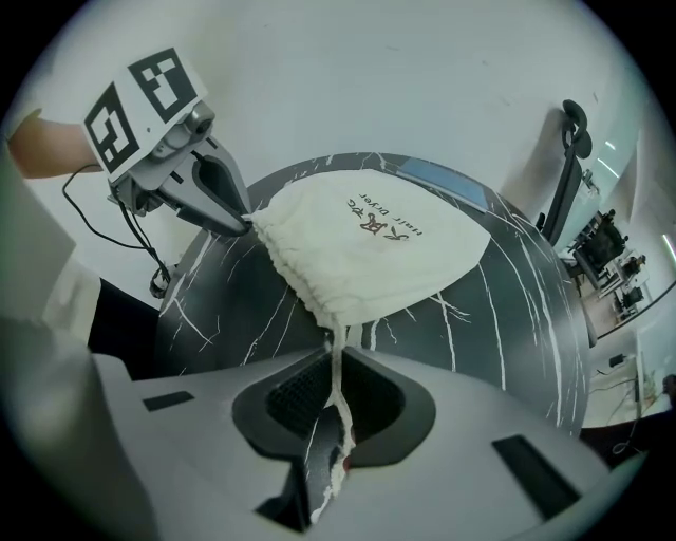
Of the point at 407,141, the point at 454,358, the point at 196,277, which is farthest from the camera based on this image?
the point at 407,141

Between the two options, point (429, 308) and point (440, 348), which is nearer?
point (440, 348)

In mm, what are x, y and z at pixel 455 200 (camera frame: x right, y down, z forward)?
(242, -142, 264)

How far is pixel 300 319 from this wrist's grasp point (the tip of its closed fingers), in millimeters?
41

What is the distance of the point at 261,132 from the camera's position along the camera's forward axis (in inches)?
12.95

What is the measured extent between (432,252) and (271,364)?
0.571ft

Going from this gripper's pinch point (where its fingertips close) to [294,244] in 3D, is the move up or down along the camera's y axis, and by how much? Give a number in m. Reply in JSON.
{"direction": "up", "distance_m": 0.079}

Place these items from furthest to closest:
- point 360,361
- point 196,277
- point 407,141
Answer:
1. point 407,141
2. point 196,277
3. point 360,361

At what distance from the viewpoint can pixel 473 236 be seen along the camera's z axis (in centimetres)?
16.6

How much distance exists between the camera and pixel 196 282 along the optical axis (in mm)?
157

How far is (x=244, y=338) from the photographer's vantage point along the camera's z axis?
0.126 meters

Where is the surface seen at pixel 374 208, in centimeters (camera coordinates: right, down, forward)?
(4.9, -7.9, 19.5)

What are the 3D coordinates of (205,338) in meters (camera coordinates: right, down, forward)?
(-0.129, 0.068, 0.123)

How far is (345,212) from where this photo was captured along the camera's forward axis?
0.612 feet

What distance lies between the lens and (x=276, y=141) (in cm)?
35.4

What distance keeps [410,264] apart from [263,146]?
1.619ft

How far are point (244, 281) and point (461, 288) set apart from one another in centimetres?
24.4

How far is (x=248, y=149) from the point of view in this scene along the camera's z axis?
0.360m

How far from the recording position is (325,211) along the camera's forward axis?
0.604ft

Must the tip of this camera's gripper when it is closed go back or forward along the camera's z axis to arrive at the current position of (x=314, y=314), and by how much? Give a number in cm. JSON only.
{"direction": "forward", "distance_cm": 3.4}

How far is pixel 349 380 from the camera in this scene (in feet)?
0.288

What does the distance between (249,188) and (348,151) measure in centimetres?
29.8

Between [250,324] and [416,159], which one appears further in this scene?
[416,159]

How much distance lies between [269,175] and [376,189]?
24.1cm

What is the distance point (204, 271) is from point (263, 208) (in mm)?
130

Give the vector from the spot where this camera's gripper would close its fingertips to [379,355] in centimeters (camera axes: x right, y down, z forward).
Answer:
(3.3, -0.1, -1.9)

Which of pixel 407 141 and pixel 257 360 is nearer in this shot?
pixel 257 360
